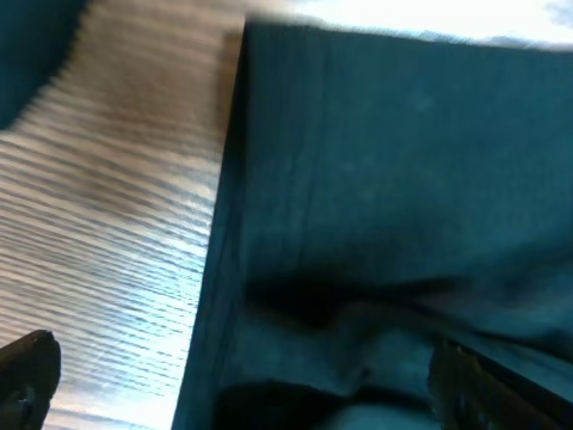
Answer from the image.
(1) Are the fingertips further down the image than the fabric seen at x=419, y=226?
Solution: yes
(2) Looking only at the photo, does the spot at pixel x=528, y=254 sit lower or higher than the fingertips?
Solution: higher
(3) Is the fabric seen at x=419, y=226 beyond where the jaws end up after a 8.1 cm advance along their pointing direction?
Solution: no
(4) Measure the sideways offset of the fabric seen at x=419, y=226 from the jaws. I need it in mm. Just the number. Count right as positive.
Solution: +57
